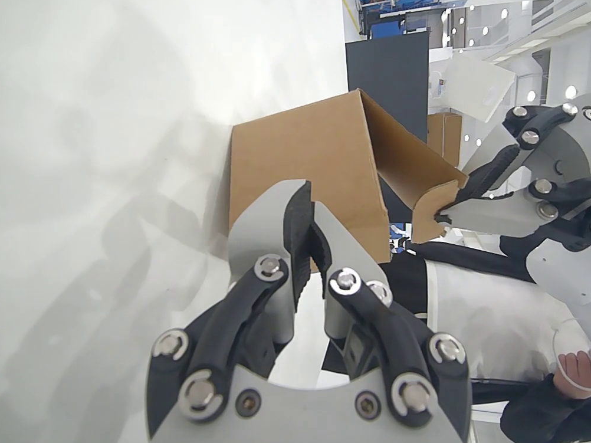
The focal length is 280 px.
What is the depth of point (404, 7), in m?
6.126
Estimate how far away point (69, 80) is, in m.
0.088
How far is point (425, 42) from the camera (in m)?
1.001
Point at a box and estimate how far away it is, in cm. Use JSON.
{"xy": [337, 144], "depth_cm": 16.0}
